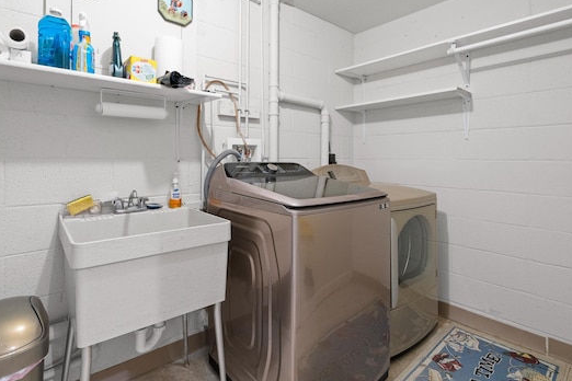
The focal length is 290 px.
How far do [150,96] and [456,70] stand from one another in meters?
2.17

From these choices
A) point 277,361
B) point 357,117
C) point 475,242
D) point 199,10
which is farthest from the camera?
point 357,117

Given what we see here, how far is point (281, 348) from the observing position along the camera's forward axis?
3.92 ft

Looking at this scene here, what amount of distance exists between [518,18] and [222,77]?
197cm

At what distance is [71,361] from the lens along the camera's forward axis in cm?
139

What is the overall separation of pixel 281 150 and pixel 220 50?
0.85 meters

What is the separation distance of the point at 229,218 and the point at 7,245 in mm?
967

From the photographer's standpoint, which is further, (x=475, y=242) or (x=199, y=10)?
(x=475, y=242)

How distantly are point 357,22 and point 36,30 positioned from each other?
93.4 inches

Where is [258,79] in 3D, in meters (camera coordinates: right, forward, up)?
(-0.21, 2.10, 0.82)

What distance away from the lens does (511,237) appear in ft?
6.69

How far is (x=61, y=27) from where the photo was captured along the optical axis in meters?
1.12

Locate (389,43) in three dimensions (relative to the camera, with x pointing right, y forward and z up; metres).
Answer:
(0.91, 2.59, 1.31)

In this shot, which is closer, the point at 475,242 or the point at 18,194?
the point at 18,194

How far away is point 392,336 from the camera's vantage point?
1765mm

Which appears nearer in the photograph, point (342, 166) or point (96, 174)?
point (96, 174)

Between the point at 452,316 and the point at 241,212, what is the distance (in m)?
1.90

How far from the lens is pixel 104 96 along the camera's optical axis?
1.42m

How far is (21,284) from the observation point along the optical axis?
49.2 inches

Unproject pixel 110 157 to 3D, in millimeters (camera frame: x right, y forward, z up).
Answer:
(-924, 1463, 177)

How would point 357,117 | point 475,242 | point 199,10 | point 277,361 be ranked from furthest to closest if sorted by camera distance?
point 357,117 > point 475,242 > point 199,10 > point 277,361

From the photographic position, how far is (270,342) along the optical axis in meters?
1.25

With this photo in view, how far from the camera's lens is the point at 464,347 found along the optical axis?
1954mm
